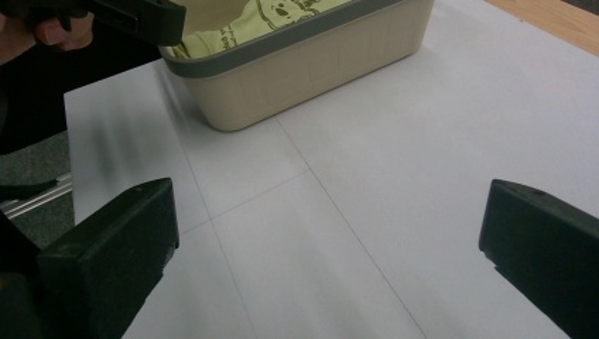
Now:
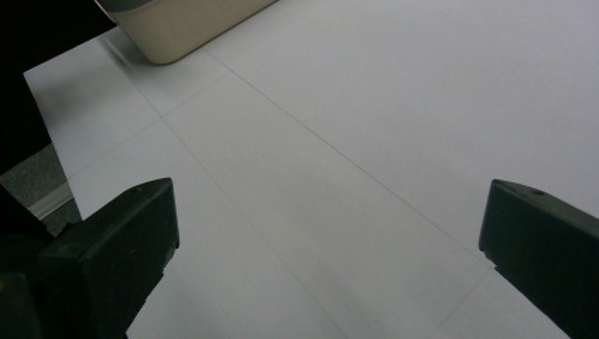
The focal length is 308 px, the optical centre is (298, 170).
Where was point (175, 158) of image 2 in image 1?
[220, 301]
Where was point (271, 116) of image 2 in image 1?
[359, 270]
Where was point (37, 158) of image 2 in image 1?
hidden
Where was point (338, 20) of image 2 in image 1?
[461, 123]
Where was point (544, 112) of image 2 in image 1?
out of view
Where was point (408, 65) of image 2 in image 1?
hidden
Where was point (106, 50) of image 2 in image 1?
[160, 86]
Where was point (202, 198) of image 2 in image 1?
out of view
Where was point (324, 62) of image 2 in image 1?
[439, 193]
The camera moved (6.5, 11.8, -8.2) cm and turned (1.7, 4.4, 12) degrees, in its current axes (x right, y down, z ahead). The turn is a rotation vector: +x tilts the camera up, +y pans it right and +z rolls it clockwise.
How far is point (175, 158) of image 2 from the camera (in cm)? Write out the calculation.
Match in image 1: (220, 301)
Lens distortion: small
Without the rotation = (220, 301) rotated by (-1.7, -4.4, -12) degrees = (224, 331)
Parallax in y = 331 - 158 = 173 px
Pixels from centre = 331 - 170 = 161 px
Depth = (focal length * move down - pixels from centre * move ahead) / parallax = (308 * 11.8 - 161 * (-8.2)) / 173 = (3634.4 - (-1320.2)) / 173 = 4954.6 / 173 = 28.6 cm
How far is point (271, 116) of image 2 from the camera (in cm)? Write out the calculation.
Match in image 1: (359, 270)
Lens distortion: small
Without the rotation = (359, 270) rotated by (-1.7, -4.4, -12) degrees = (356, 266)
Parallax in y = 266 - 116 = 150 px
Pixels from centre = 266 - 170 = 96 px
Depth = (focal length * move down - pixels from centre * move ahead) / parallax = (308 * 11.8 - 96 * (-8.2)) / 150 = (3634.4 - (-787.2)) / 150 = 4421.6 / 150 = 29.5 cm
